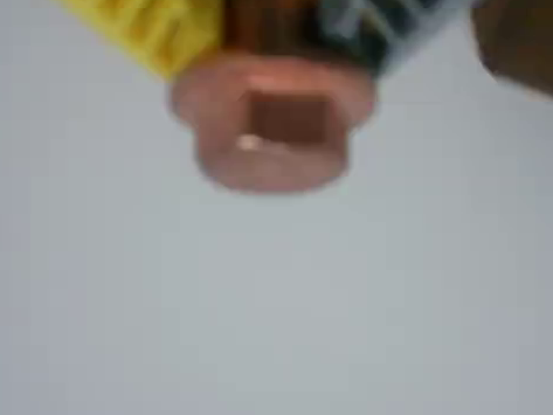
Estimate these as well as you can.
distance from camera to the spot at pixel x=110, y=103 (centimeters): 39.5
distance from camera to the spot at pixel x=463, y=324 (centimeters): 44.9
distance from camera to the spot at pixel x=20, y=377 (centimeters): 43.3
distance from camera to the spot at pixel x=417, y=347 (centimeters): 44.8
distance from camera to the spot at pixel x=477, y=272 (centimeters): 44.4
